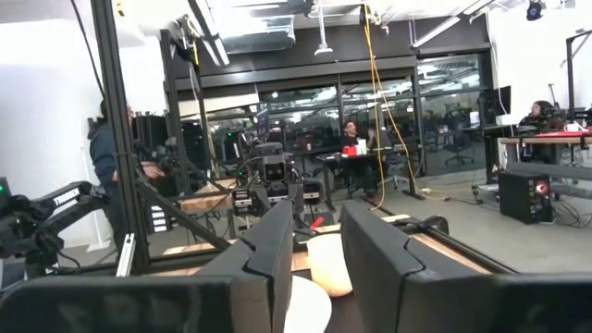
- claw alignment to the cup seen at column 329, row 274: 5.3 cm to the right, 29.6 cm down
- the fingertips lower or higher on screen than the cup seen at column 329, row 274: higher
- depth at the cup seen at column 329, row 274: 51.2 cm
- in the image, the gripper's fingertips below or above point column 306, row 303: above
